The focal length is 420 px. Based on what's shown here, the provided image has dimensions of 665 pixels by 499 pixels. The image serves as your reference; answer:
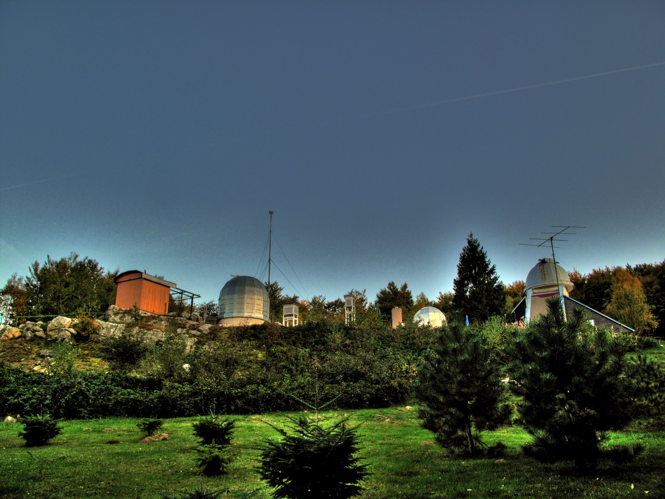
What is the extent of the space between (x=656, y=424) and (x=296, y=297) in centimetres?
4196

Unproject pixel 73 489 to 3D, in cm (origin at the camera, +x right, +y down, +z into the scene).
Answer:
(-412, 382, 662)

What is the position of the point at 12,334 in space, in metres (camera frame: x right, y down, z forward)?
(-16.53, 4.39, 21.48)

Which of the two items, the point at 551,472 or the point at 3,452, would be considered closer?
the point at 551,472

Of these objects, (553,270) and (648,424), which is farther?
(553,270)

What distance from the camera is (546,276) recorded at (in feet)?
107

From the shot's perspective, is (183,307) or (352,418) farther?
(183,307)

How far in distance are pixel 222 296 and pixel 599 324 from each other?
2639cm

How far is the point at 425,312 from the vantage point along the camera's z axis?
33.9 m

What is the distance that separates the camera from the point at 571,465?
675 cm

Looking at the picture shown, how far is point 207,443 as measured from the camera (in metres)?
8.20

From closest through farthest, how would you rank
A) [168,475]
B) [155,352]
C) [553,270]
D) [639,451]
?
[639,451]
[168,475]
[155,352]
[553,270]

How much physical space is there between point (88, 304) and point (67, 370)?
14.4 metres

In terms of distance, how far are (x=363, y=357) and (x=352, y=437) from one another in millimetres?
14880

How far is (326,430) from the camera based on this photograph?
14.7 feet

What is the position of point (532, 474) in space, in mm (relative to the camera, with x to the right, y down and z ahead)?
(3195, 3594, 6652)

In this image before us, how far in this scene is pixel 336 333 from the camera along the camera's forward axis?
23.9 meters

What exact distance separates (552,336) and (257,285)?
27.3 m

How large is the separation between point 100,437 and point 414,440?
26.2ft

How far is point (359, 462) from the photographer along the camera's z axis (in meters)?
8.15

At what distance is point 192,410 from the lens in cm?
1408

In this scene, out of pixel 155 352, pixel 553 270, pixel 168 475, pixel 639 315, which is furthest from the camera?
pixel 553 270

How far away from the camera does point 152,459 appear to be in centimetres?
861
